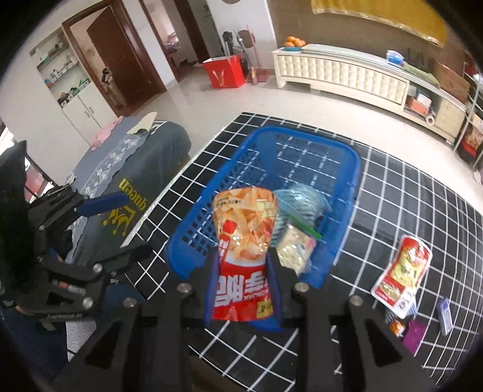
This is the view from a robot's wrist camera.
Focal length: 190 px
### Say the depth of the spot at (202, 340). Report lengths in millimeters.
~246 mm.

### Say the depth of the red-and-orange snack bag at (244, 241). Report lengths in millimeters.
~112 mm.

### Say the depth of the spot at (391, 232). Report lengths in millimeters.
~261 mm.

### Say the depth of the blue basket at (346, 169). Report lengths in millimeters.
~238 mm.

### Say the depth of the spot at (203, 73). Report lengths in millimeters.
~2324 mm.

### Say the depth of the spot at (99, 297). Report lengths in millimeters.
~78 mm.

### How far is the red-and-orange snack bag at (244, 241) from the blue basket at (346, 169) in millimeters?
~211 mm.

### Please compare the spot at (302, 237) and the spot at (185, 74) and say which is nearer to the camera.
The spot at (302, 237).

